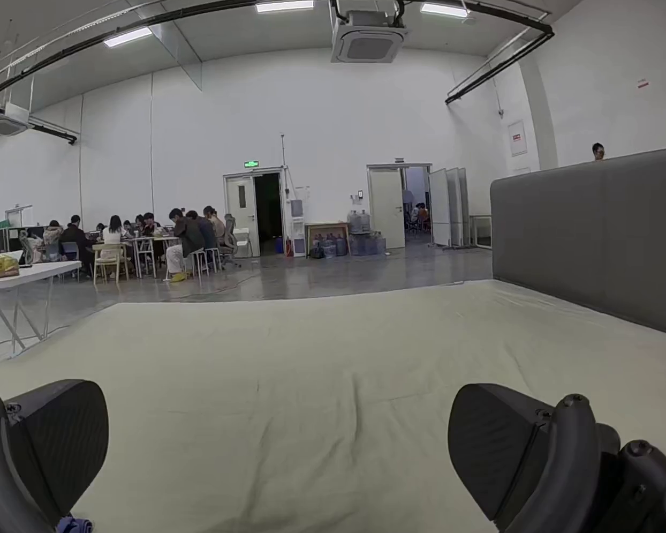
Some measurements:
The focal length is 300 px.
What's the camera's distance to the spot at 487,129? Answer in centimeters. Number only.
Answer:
751.9
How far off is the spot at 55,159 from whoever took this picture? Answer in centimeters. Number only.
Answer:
595.6
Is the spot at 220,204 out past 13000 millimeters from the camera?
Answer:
no
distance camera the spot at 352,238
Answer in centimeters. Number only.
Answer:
687.0
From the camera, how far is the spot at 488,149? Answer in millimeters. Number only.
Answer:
7600
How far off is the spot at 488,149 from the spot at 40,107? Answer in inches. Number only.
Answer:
540.6
